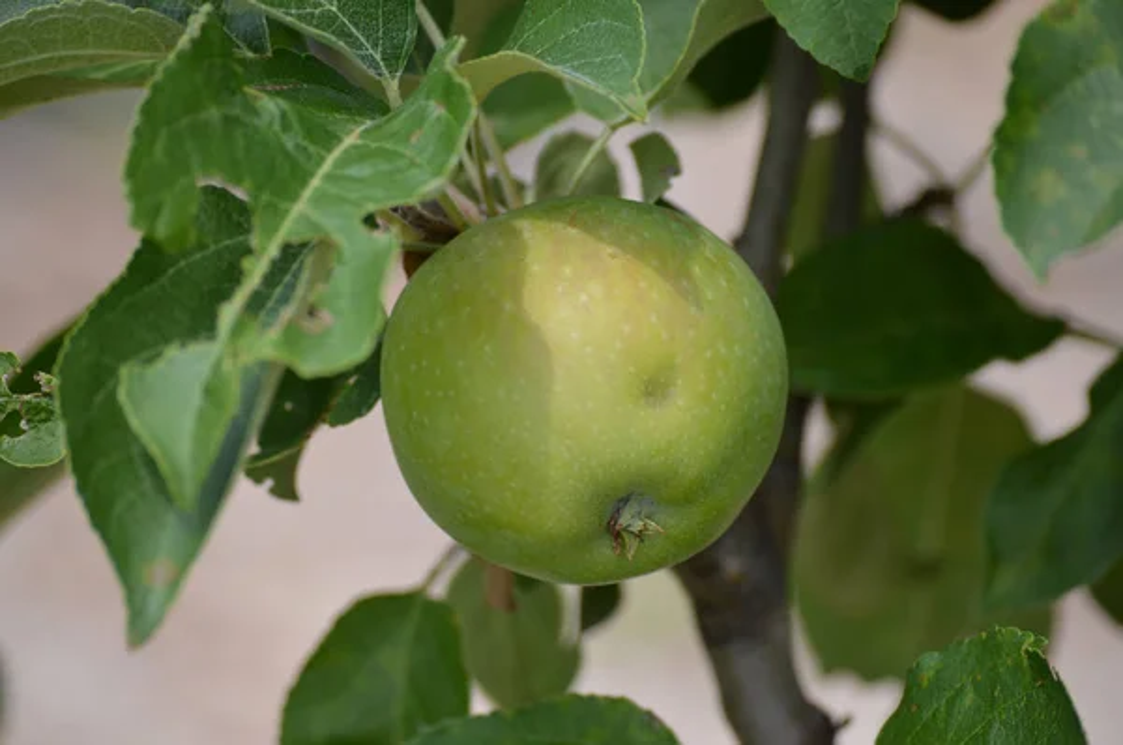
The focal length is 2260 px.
the green apple located at x=584, y=388 depth: 385 millimetres.
depth reading for the green leaf located at x=107, y=429: 353 millimetres.
pixel x=1071, y=536 range from camera: 535 millimetres.
pixel x=377, y=42 camera distance: 408 millimetres.
camera depth of pixel x=596, y=491: 389 millimetres.
